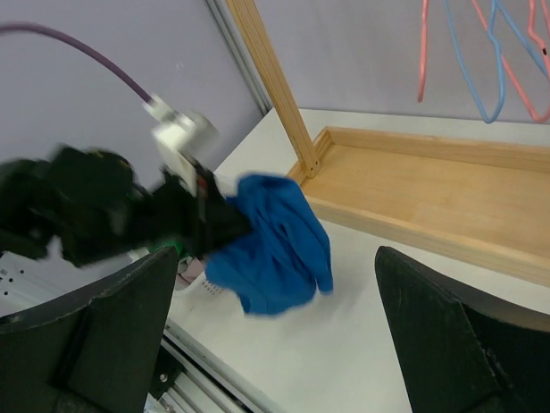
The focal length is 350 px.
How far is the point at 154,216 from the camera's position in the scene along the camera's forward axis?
34.6 cm

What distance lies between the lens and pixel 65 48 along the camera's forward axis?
0.740 metres

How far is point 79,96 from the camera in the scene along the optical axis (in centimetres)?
78.1

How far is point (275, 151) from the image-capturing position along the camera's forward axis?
987 mm

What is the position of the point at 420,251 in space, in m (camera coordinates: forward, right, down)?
(0.611, 0.257, 0.079)

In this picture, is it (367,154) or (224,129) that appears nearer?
(367,154)

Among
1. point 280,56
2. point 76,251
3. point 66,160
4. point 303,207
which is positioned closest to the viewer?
point 66,160

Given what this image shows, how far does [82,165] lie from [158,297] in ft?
0.635

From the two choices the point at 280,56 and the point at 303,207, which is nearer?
the point at 303,207

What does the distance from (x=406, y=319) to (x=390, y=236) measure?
558 mm

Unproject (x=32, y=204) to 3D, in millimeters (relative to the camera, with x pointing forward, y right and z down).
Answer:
(305, -212, -2)

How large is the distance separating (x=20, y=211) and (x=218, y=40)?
33.63 inches

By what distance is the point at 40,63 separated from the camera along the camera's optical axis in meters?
0.715

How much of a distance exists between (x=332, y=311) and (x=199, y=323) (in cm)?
27.4

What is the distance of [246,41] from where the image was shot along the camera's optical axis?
2.026ft

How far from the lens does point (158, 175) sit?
97.0 centimetres

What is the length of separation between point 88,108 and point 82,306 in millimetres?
849

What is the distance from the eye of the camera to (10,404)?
0.061 m

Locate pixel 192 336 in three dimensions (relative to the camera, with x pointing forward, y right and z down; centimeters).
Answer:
(68.7, -16.2, 25.5)

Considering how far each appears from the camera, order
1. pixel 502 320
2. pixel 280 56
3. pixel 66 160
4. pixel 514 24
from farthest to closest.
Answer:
pixel 280 56, pixel 514 24, pixel 66 160, pixel 502 320

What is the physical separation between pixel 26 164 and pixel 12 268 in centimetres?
25.2

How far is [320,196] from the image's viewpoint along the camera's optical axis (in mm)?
795

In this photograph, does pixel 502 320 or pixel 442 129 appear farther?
pixel 442 129
